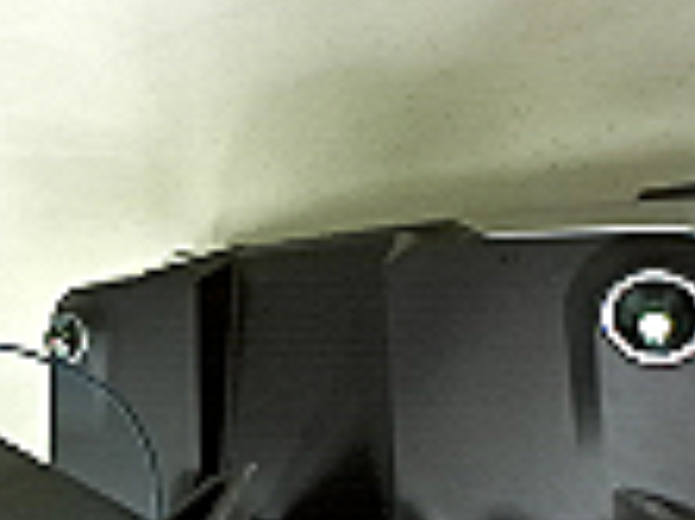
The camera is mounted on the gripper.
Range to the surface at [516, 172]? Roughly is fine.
25 inches

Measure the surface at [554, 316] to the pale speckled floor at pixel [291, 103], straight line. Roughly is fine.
20 inches

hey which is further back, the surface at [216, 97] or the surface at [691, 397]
The surface at [216, 97]

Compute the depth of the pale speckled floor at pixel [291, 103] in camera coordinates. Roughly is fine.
30 inches

